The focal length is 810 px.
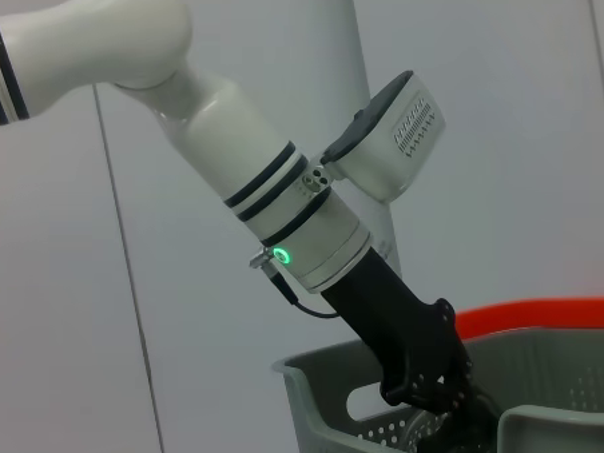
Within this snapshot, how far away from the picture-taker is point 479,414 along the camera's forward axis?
21.87 inches

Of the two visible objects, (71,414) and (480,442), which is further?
(71,414)

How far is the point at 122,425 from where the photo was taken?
2.863 ft

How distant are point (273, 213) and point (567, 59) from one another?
30.5 centimetres

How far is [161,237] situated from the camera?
0.905 metres

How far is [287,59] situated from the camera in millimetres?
986

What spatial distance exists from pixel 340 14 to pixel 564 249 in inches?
18.50

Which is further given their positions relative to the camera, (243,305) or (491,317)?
(243,305)

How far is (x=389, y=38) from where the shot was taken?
3.044 feet

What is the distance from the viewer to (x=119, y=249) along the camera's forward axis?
0.883 metres

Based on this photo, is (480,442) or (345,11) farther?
(345,11)

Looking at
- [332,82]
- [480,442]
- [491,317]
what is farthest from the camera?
[332,82]

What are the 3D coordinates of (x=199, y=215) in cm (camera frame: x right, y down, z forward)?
(-11.7, -1.2, 92.6)

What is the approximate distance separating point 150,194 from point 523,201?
405mm

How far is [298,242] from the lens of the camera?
521 millimetres

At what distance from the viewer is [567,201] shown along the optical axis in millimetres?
683

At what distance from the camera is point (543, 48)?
687 millimetres

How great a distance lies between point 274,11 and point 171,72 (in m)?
0.523

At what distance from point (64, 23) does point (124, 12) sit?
3.3 cm

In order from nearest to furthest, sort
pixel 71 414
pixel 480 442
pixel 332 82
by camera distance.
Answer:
pixel 480 442
pixel 71 414
pixel 332 82

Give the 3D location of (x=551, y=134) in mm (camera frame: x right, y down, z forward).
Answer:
(212, -78, 690)

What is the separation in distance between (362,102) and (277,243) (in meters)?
0.537

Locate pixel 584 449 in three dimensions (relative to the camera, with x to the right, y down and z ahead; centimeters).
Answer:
(11.0, 8.7, 31.3)
